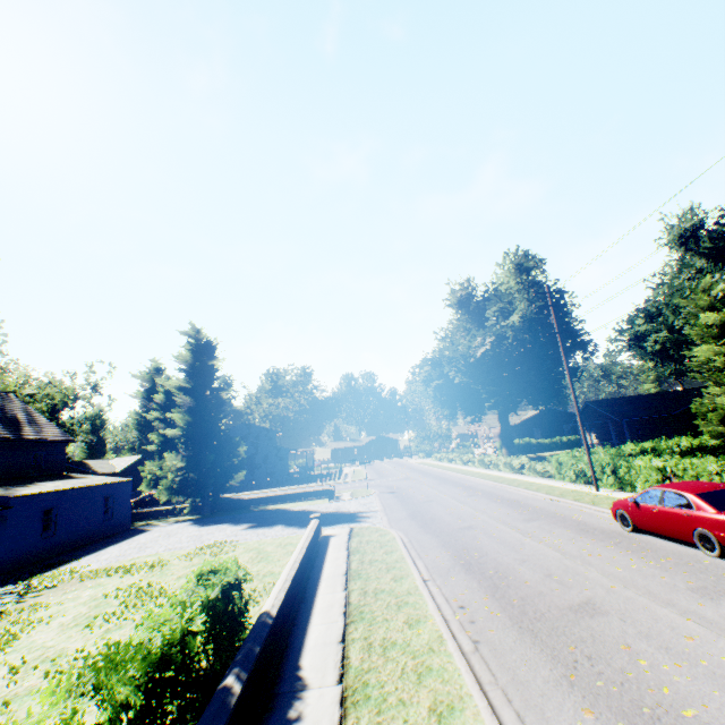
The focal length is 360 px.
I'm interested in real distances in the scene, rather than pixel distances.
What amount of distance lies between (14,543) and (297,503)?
660 inches

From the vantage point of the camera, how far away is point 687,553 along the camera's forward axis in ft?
32.7

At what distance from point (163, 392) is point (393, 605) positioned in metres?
47.4

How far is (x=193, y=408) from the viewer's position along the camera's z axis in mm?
29344

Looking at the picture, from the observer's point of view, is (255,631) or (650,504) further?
(650,504)

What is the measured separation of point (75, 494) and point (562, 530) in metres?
26.3

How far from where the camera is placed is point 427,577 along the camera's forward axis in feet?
34.3

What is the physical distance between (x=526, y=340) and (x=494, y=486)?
16999mm

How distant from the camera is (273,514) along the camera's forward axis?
2502cm

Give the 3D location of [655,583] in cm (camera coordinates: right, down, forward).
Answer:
(677, 512, 838)

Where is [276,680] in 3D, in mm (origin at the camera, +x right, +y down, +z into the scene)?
(-1481, 5502, 6277)

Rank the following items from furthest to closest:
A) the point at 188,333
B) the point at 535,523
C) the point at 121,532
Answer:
the point at 188,333 > the point at 121,532 > the point at 535,523

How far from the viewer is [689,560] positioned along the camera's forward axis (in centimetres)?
948

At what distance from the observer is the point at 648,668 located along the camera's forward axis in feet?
18.4

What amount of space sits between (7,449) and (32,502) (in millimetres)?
7113

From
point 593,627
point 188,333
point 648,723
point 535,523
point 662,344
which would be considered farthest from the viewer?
point 662,344

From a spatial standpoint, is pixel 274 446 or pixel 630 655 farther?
pixel 274 446

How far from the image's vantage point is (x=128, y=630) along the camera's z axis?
9.22 metres

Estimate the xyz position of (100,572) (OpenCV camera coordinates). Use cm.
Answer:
(-1092, 875, 1509)

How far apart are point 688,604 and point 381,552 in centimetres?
842

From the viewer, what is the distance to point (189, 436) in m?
29.7

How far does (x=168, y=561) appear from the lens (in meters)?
15.7

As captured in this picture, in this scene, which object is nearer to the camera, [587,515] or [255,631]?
[255,631]
